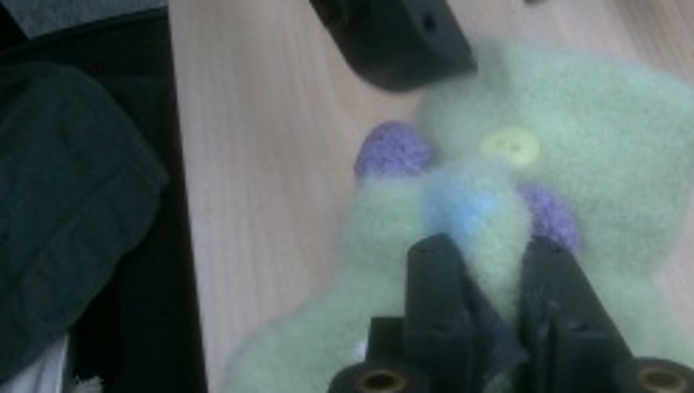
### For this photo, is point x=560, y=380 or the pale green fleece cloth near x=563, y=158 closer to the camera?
Point x=560, y=380.

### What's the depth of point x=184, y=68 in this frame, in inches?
8.2 in.

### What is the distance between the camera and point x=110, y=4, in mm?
1070 mm.

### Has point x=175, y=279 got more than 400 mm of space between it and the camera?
Nope.

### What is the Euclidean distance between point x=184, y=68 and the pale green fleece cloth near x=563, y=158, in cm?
15.0 cm.

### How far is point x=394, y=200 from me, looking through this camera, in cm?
9.3 cm.

